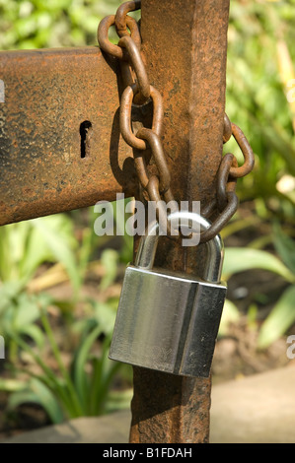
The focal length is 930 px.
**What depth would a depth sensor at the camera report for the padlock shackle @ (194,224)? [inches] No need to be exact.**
20

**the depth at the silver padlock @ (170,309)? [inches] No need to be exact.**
21

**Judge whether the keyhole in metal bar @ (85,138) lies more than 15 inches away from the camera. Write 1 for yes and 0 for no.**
1

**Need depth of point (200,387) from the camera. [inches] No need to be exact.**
23

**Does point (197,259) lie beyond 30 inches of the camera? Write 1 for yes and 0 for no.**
0

